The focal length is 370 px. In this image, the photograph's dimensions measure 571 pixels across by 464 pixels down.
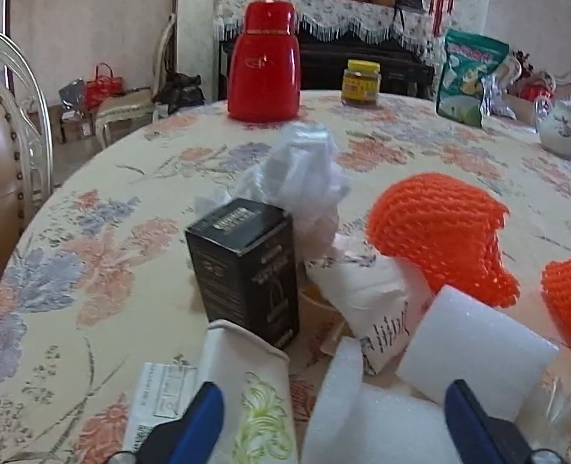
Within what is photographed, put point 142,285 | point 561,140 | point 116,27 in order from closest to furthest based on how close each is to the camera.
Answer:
1. point 142,285
2. point 561,140
3. point 116,27

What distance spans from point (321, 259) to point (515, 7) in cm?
433.1

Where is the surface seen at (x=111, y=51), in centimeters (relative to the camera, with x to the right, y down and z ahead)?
(-184.0, -193.1, 321.0)

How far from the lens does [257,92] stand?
2.077 ft

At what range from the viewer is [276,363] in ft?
0.542

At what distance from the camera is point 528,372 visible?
0.423 feet

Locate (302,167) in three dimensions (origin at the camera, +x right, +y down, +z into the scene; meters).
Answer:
(0.007, -0.027, 0.155)

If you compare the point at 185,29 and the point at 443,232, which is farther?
the point at 185,29

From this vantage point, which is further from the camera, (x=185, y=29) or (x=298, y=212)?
(x=185, y=29)

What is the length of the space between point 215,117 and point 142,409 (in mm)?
623

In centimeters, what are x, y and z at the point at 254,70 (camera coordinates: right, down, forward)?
(-6.1, -28.9, 61.6)

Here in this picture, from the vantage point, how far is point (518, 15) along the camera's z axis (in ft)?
9.509

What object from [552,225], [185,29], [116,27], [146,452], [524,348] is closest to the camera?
[146,452]

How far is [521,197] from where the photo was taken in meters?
0.455

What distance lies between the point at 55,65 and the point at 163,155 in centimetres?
380.2

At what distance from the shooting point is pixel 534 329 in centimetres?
22.9

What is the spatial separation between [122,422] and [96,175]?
387 millimetres

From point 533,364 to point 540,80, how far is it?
4.277m

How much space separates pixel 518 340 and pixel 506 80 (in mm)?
3773

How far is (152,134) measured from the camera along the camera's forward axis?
611 mm

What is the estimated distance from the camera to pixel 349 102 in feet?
2.749

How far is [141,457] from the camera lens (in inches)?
2.92

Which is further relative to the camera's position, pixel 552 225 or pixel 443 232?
pixel 552 225
